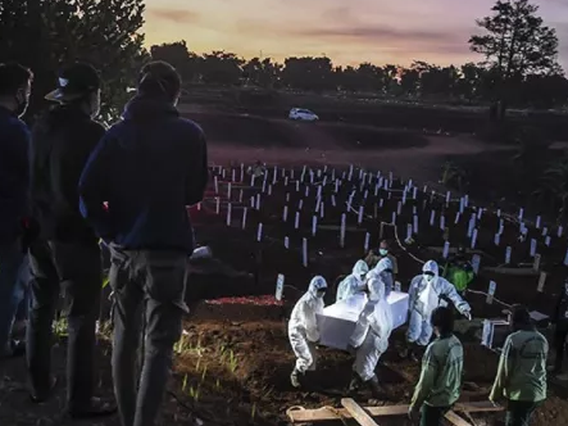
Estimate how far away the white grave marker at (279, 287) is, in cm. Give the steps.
Edges: (280, 273), (278, 301)
True size across the view: about 39.9 cm
Size in the image = sqrt((280 - 278)^2 + (301 - 273)^2) = 28 px
Focal length: about 710 px
Distance from the camera = focal length * true size / size in the image = 710 * 39.9 / 28 = 1011.8 cm
